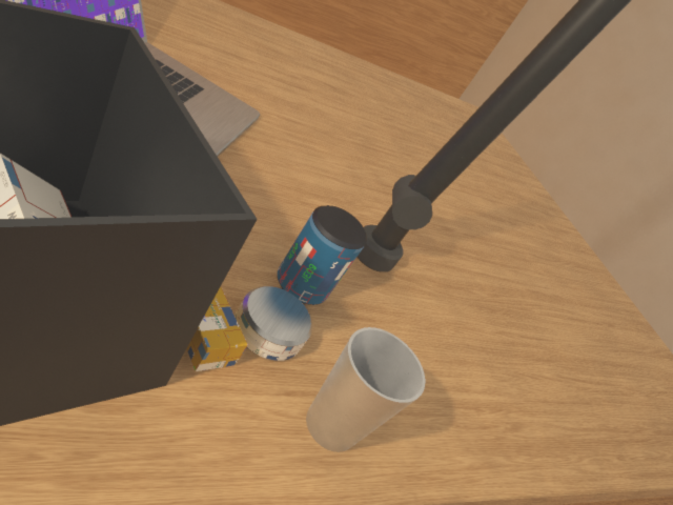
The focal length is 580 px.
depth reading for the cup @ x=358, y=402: 52.9 cm.
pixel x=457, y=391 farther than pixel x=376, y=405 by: 22.9 cm.
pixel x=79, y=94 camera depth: 56.2 cm.
